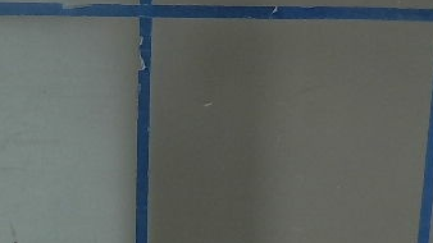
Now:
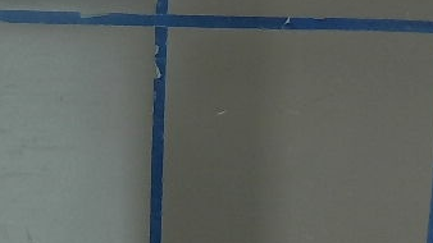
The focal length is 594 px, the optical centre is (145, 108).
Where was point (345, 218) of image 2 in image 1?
[335, 211]
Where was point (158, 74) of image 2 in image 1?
[142, 66]
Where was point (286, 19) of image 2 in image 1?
[273, 8]
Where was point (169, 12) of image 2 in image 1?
[154, 2]
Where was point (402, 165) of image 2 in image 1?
[393, 157]
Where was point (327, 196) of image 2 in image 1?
[316, 189]
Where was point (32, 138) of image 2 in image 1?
[15, 132]
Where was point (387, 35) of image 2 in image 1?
[377, 24]
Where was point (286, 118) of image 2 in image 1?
[274, 110]
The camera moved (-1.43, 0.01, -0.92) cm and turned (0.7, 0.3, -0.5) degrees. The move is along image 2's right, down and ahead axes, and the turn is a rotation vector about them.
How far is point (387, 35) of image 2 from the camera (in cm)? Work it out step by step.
Same point in image 1: (377, 24)
Lens distortion: small
With the camera's turn undone = (377, 24) rotated by (-0.7, -0.3, 0.5) degrees = (374, 34)
Shift in x = 374 - 387 = -13 px
Pixels from centre = 374 - 145 = 229 px
Depth = (focal length * move right - pixels from centre * move ahead) / shift = (594 * (-1.43) - 229 * (-0.92)) / (-13) = (-849.42 - (-210.68)) / (-13) = -638.74 / (-13) = 49.1 cm
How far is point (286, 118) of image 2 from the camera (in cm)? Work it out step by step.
Same point in image 1: (274, 110)
Lens distortion: small
With the camera's turn undone = (274, 110) rotated by (-0.7, -0.3, 0.5) degrees = (271, 118)
Shift in x = 271 - 286 = -15 px
Pixels from centre = 271 - 145 = 126 px
Depth = (focal length * move right - pixels from centre * move ahead) / shift = (594 * (-1.43) - 126 * (-0.92)) / (-15) = (-849.42 - (-115.92)) / (-15) = -733.5 / (-15) = 48.9 cm
